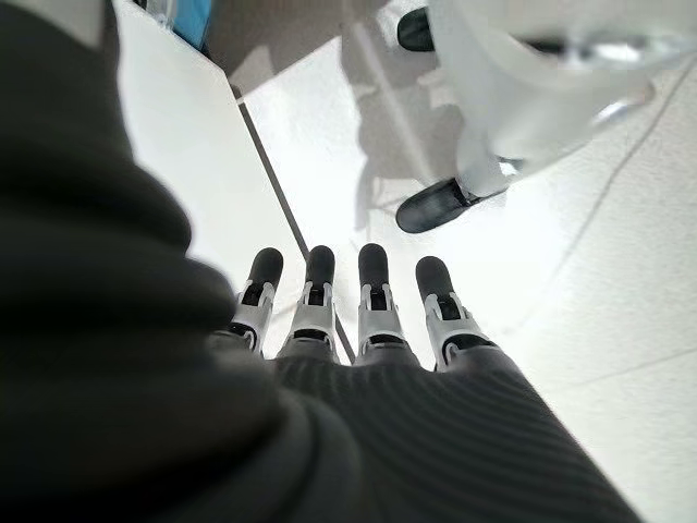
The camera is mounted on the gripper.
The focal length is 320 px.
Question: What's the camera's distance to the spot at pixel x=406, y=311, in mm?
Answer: 529

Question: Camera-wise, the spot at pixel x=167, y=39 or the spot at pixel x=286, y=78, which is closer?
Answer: spot at pixel x=167, y=39

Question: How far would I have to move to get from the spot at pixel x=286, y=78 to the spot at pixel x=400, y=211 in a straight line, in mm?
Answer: 311

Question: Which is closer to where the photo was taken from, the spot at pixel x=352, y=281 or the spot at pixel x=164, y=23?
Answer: spot at pixel x=164, y=23

